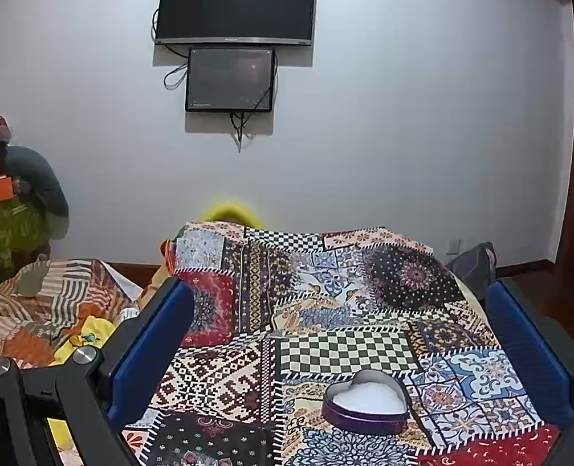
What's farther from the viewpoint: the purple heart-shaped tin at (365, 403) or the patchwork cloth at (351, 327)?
the patchwork cloth
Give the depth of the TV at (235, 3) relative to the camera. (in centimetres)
130.6 centimetres
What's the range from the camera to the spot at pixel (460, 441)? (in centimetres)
31.3 centimetres
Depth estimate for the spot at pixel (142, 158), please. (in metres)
1.567 metres
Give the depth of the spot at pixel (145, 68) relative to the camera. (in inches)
56.5 inches
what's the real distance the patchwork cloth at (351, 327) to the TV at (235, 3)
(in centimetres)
142.7 centimetres
